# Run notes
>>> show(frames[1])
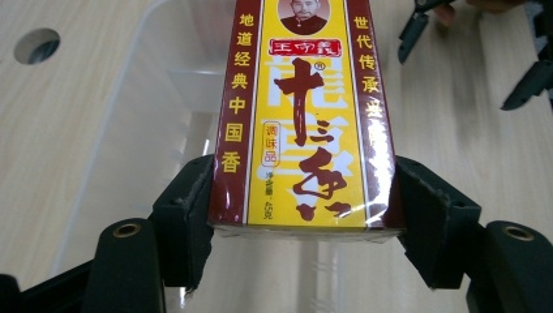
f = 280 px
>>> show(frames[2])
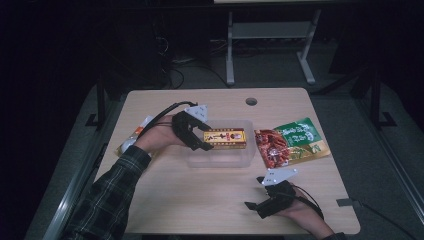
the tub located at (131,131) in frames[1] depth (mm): 183
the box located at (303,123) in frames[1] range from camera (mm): 93
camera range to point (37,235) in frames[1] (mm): 232
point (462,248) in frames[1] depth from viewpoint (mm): 69
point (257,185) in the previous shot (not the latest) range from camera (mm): 86
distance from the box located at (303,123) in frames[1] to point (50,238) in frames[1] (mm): 250
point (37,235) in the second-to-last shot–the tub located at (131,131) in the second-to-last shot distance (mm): 141
